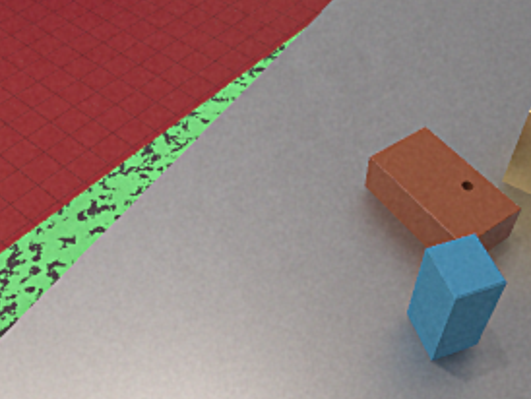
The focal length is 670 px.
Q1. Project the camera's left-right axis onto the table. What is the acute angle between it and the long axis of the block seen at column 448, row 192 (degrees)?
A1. 56

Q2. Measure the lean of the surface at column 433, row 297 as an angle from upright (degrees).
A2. 0

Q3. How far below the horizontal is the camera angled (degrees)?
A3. 51

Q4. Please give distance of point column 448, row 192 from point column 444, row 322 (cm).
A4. 7

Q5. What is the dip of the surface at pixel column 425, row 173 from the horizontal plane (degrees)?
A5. 0

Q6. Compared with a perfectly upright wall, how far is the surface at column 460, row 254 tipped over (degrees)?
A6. 90

